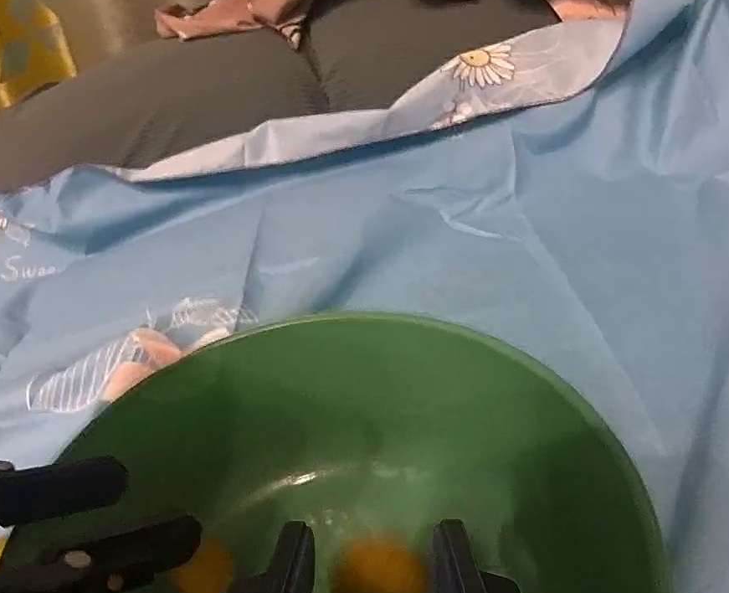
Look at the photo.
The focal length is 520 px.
What is the depth separation between the spot at column 301, row 414 and the spot at column 59, row 219, the farther of the two in cm? Digits only. 28.5
what is distance of the spot at column 546, row 379 to the camera
Use cm. Digits only. 14.7
Need the closer of the spot at column 279, row 568 and the spot at column 592, row 521 to the camera. spot at column 279, row 568
Does the spot at column 41, row 488 appear deeper in the image than the spot at column 91, row 213? nope
Find the distance between the spot at column 546, row 379 and the spot at column 301, row 414. Use cm. Digits only. 10.2
